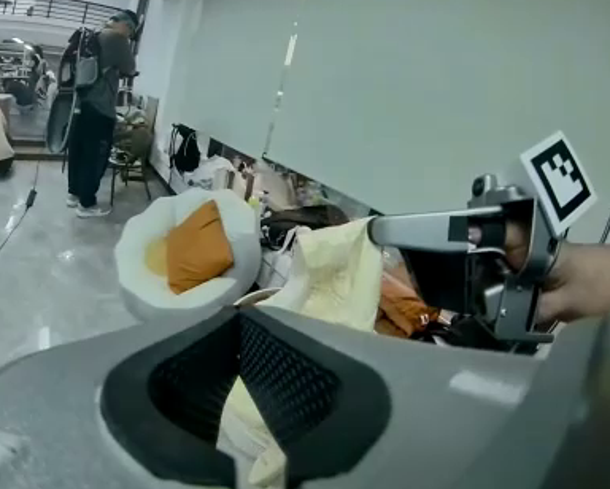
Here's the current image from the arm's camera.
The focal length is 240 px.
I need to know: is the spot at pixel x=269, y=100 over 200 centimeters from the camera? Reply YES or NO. NO
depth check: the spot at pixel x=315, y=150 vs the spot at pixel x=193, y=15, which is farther Probably the spot at pixel x=193, y=15.
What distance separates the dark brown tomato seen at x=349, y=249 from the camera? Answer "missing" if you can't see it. missing
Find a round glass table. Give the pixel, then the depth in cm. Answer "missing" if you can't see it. missing
